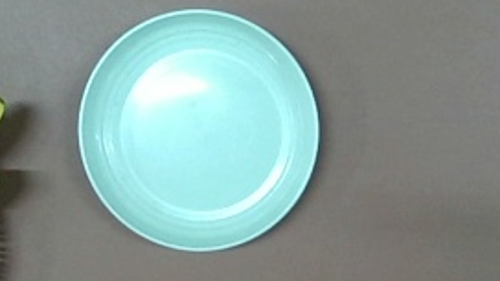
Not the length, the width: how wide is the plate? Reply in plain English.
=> From the image, the width of the plate is estimated at 199 mm.
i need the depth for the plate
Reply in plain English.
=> The depth of the plate is 605 mm.
